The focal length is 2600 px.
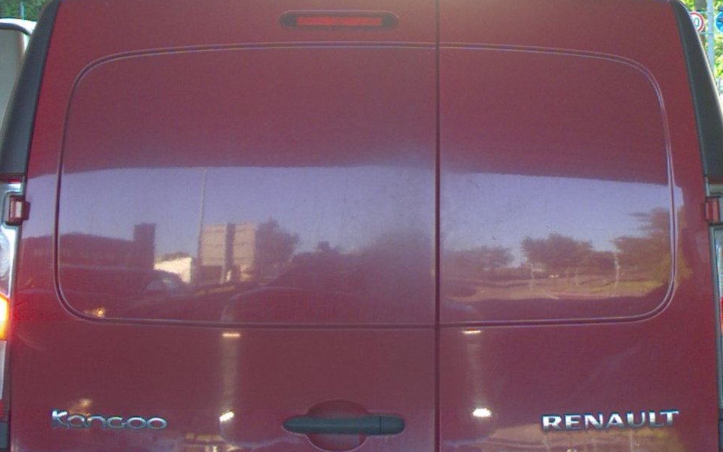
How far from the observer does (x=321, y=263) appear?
5.08 meters

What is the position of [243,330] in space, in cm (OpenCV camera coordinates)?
(-23, 20, 510)

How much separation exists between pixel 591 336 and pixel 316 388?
546 mm

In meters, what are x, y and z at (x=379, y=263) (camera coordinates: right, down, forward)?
(0.04, 0.07, 5.06)

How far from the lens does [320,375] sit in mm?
5114

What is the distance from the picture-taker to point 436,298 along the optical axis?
509 cm

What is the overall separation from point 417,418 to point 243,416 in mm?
338

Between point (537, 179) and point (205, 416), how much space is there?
793 mm

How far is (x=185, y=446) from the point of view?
16.8 feet

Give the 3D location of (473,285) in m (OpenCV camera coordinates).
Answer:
(0.22, 0.11, 5.06)

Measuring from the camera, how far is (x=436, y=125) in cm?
511

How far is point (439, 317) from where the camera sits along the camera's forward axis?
509 centimetres

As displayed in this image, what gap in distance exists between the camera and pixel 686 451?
511 cm

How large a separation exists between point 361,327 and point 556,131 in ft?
1.78

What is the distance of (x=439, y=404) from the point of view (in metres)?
5.08

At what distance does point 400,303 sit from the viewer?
5111 mm

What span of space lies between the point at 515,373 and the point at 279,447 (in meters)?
0.48

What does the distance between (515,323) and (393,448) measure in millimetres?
345
